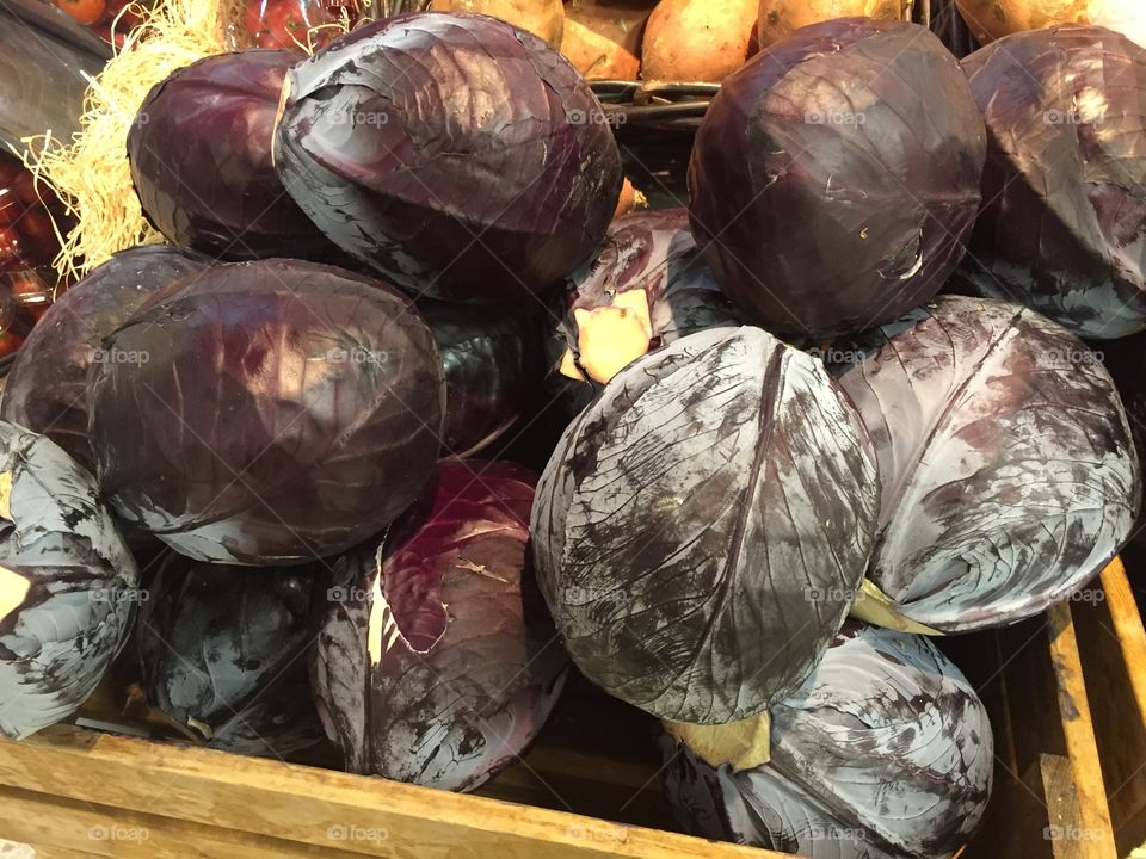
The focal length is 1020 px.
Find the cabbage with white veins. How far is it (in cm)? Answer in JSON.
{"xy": [707, 527], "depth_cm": 41.6}
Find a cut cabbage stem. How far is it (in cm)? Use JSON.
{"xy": [727, 741], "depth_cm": 51.9}
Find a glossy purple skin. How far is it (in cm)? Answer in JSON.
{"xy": [269, 413], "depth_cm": 46.6}
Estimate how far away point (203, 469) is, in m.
0.467
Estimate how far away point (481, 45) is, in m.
0.522
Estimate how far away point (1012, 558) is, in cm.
48.2
